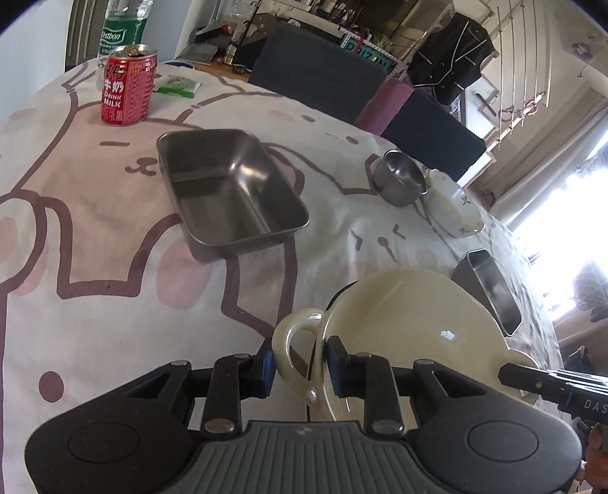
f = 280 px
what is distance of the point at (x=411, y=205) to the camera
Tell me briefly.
The distance between the lens and the point at (x=411, y=205) is 43.1 cm.
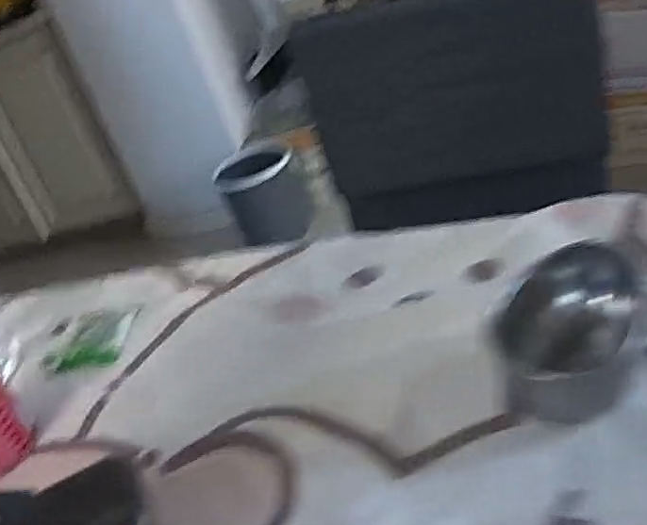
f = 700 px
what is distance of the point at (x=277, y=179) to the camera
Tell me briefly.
The distance between the lens and the point at (x=277, y=179) is 200.9 cm.
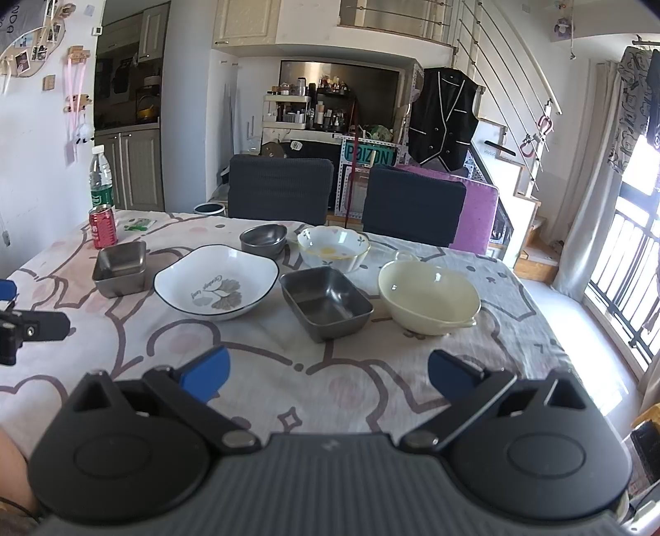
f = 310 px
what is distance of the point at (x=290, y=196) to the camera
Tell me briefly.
The distance between the lens and the point at (x=290, y=196) is 110.5 cm.
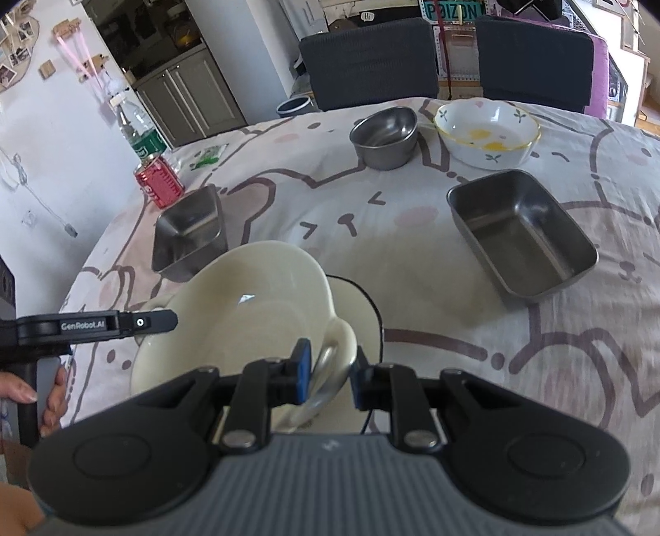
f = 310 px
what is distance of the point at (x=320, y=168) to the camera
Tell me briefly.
The distance between the lens and the point at (x=320, y=168) is 41.6 cm.
